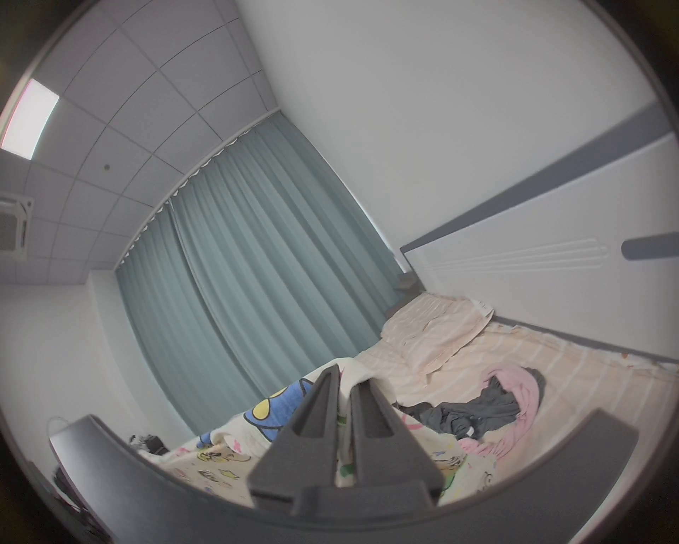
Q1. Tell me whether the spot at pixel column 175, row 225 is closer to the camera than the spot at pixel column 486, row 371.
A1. no

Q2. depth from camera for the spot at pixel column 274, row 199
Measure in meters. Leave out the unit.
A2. 1.61

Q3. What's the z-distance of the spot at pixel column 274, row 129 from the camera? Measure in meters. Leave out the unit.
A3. 1.65

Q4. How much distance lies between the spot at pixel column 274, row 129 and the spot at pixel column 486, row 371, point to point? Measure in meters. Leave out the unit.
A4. 2.53

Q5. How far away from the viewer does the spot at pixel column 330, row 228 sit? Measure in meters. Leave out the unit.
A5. 1.59

